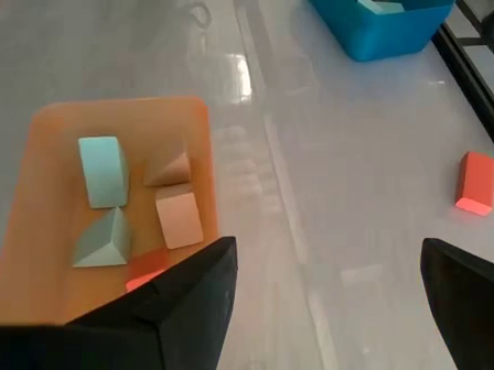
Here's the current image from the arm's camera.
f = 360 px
If a robot sorting these two by position mixed up its rule and ordered them right-to-left instead of left-to-right, which comes first, the light green block at (103, 248) or the orange block at (473, 199)?
The orange block
From the camera's spot, on which side of the orange block at (473, 199) should I tell someone to look for the light green block at (103, 248), left or right?
Left
